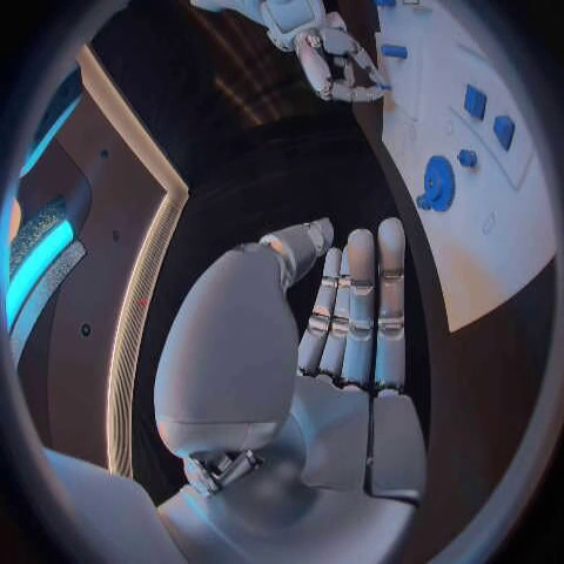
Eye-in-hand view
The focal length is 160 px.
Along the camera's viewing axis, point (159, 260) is 1.13 m out.
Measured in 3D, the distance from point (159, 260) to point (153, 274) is 0.12 m.
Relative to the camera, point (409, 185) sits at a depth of 0.25 m.
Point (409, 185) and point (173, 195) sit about 1.92 m from each other.
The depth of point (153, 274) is 1.07 m.
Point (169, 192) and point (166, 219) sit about 0.31 m from each other.
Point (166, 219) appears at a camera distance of 1.26 m.
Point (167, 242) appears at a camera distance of 1.22 m.
